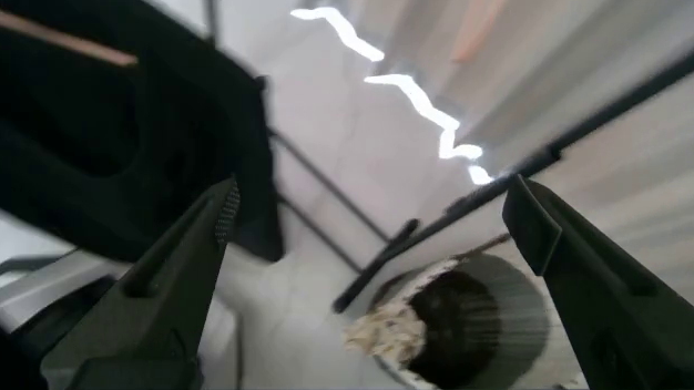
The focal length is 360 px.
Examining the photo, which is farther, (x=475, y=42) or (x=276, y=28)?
(x=276, y=28)

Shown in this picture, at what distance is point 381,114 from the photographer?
4.341 ft

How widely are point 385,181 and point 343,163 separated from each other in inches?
6.16

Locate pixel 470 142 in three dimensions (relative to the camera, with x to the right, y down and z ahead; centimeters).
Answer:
(44.6, -19.0, 129.4)

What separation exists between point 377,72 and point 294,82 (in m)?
0.322

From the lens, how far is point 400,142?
1.303 meters

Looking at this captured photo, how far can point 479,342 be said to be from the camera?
100.7 cm

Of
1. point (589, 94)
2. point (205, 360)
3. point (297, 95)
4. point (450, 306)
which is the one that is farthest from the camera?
point (297, 95)

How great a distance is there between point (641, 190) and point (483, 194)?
2.450ft

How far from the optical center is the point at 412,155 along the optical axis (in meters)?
1.294

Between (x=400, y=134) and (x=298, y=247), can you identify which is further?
(x=400, y=134)

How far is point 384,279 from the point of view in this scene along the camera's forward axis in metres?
1.086

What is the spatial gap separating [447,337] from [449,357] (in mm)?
59

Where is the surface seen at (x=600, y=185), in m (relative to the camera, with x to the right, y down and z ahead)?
(0.794, -0.030, 1.115)

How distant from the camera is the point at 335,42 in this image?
1.383 metres

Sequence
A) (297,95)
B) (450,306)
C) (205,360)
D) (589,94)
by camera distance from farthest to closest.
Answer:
(297,95) → (450,306) → (589,94) → (205,360)

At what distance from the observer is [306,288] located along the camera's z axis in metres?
1.033

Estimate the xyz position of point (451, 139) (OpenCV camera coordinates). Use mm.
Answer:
(390, -208, 1336)

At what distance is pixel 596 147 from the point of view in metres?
1.046

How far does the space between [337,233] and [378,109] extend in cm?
50.6

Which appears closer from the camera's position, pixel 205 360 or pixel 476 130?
pixel 205 360

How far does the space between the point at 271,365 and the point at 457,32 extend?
3.620ft

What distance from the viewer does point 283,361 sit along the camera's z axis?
0.947m
